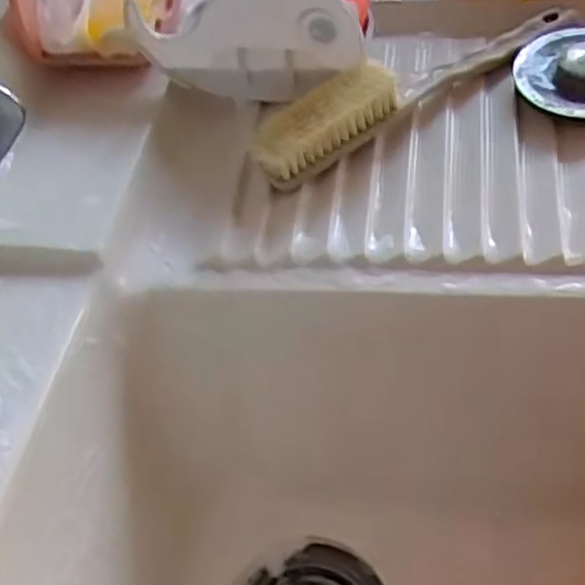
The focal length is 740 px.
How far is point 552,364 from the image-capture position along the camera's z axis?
1.346ft

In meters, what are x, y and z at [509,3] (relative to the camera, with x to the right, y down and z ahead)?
(0.144, -0.192, 0.488)

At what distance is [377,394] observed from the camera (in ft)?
1.510

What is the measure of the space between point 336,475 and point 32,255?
0.238m

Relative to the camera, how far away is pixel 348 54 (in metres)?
0.442

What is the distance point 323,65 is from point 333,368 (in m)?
0.186

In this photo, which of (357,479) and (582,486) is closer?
(582,486)

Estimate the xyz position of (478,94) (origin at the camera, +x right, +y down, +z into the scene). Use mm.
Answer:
(115, -122, 454)

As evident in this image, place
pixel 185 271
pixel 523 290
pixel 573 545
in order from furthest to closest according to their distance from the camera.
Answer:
pixel 573 545 → pixel 185 271 → pixel 523 290

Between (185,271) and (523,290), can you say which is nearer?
(523,290)

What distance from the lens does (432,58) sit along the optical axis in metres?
0.481

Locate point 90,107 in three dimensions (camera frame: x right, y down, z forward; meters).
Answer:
(-0.131, -0.121, 0.486)

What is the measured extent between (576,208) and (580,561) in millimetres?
227

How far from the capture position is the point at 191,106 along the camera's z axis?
483 mm

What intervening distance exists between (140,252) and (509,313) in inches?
8.13

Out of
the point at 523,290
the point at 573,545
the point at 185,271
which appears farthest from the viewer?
the point at 573,545

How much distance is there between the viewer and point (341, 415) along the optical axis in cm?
47.4

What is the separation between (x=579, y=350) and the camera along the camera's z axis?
396 millimetres

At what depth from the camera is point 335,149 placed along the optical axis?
1.397ft

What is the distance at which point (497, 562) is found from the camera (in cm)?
48.3

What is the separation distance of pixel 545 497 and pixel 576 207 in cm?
18.7

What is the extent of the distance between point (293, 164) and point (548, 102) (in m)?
0.149

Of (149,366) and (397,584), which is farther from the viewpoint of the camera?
(397,584)
